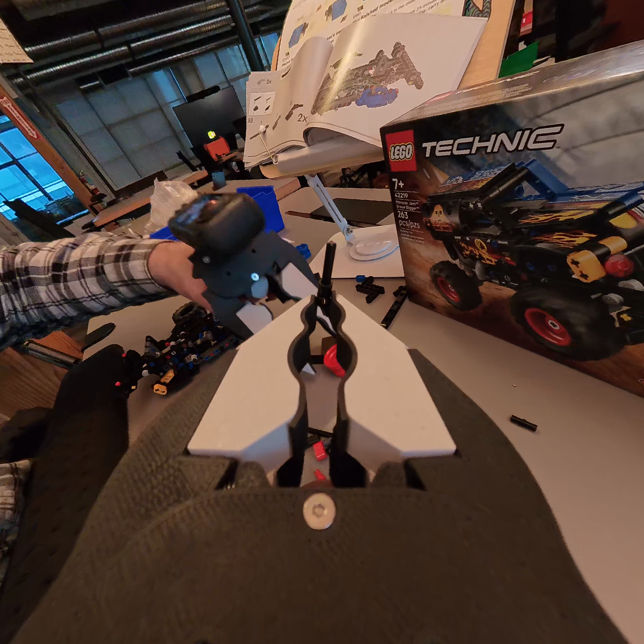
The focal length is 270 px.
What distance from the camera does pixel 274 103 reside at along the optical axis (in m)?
0.423

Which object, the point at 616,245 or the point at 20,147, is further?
the point at 20,147

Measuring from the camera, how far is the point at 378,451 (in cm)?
6.7

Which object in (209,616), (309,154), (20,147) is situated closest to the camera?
(209,616)

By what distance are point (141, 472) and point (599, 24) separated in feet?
5.469

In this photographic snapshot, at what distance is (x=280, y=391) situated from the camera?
0.078 metres

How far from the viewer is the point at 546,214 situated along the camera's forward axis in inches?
6.71

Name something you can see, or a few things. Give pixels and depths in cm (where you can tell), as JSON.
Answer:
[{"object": "red hub", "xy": [332, 360]}, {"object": "white stand", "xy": [370, 247], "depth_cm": 45.8}, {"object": "open instruction booklet", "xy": [349, 86], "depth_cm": 29.2}, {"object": "part-built chassis", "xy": [184, 346], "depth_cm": 35.9}]

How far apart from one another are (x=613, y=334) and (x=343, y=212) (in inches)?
22.27

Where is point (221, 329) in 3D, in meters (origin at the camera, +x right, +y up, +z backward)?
(-0.143, -0.009, -0.387)

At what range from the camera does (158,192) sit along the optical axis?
3.144 feet

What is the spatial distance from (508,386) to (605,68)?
20.2 cm

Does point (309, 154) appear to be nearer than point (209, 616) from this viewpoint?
No

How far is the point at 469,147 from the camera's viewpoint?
183mm

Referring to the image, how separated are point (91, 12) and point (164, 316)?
6.728 meters

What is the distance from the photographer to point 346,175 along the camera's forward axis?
242.7cm

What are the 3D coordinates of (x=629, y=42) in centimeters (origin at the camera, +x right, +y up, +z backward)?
(106.9, 97.7, -94.6)

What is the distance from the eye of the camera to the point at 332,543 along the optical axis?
4.5cm
